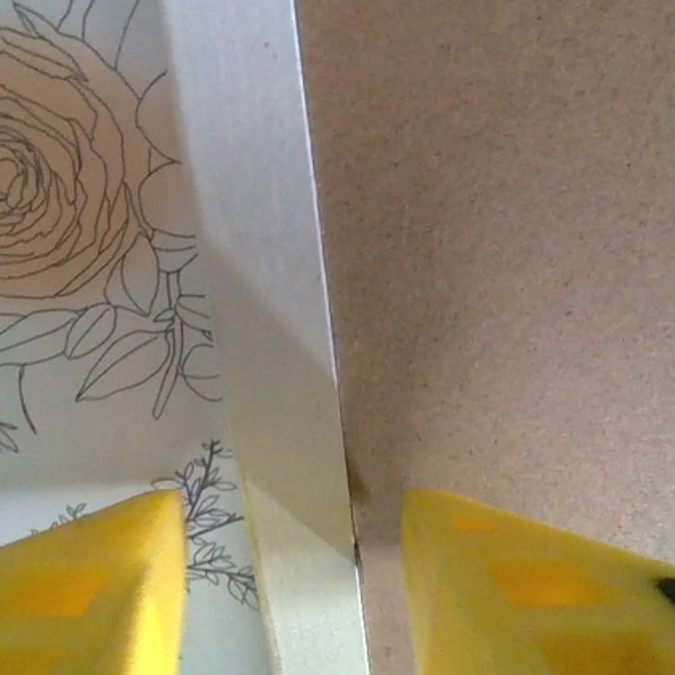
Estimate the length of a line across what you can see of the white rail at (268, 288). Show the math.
Physical span ≈ 1.6 cm
Endpoints: (213, 295), (325, 282)
Span in pixels = √((325 − 213)² + (295 − 282)²) = 113 px
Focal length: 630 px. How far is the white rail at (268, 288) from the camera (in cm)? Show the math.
Distance = focal length × physical span / span in pixels = 630 × 1.6 / 113 = 8.9 cm
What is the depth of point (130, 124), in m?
0.09
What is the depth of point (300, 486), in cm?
9.9
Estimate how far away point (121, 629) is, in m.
0.06
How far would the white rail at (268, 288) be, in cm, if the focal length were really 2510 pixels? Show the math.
Distance = focal length × physical span / span in pixels = 2510 × 1.6 / 113 = 35.5 cm
